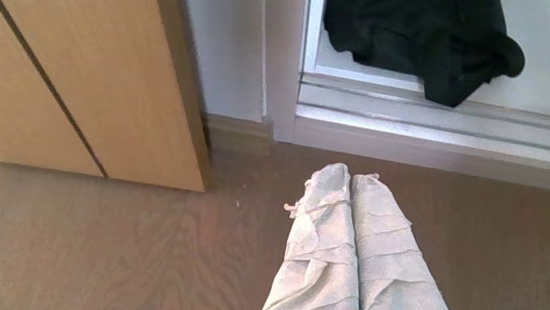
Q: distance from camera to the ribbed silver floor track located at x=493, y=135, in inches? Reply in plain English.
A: The ribbed silver floor track located at x=493, y=135 is at a depth of 30.8 in.
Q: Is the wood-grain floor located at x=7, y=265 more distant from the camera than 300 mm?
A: Yes
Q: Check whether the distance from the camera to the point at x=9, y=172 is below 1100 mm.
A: Yes
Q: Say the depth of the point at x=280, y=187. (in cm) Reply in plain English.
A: From the lens, the point at x=280, y=187 is about 80.2 cm away.
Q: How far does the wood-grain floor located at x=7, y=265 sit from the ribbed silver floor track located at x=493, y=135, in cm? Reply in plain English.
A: The actual distance between the ribbed silver floor track located at x=493, y=135 and the wood-grain floor located at x=7, y=265 is close to 78.8 cm.
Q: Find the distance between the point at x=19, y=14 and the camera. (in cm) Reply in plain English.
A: The point at x=19, y=14 sits 49.1 cm from the camera.
